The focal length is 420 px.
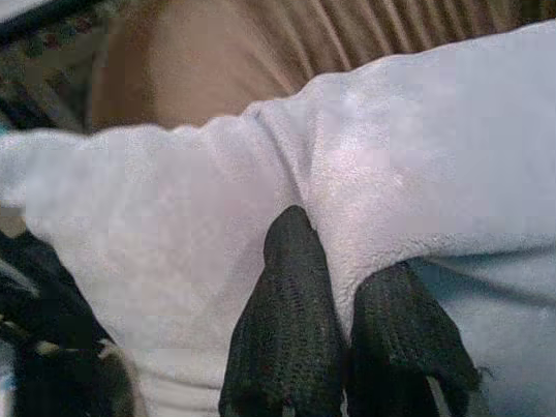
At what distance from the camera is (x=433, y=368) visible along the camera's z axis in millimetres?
60

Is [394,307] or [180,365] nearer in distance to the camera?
[394,307]

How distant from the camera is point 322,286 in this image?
70 millimetres

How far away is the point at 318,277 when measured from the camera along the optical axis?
2.79 inches

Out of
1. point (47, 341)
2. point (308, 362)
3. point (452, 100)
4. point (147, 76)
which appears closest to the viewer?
point (308, 362)

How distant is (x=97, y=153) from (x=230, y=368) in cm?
8.7

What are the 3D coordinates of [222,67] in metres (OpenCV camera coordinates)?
(-0.067, -0.171, 0.514)

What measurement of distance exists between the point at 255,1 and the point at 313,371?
1.911ft

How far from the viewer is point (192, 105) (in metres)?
0.469

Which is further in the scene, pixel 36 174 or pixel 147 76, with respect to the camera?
pixel 147 76

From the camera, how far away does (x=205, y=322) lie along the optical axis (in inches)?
4.34

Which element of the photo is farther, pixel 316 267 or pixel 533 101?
pixel 533 101

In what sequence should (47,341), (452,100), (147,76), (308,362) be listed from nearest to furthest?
(308,362)
(452,100)
(147,76)
(47,341)

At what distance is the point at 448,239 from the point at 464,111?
4.5 cm

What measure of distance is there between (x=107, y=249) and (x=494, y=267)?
0.098 metres

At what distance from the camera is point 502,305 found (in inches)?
3.82

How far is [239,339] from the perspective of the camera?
6.7 cm

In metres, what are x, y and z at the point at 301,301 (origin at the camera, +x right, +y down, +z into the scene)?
(0.004, 0.015, 0.068)

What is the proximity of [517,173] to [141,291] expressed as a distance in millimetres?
99

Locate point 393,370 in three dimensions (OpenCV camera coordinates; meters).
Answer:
(0.017, 0.024, 0.061)

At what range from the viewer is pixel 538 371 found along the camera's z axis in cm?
10.1

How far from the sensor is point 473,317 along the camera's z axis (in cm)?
9.7

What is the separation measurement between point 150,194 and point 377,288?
2.97 inches
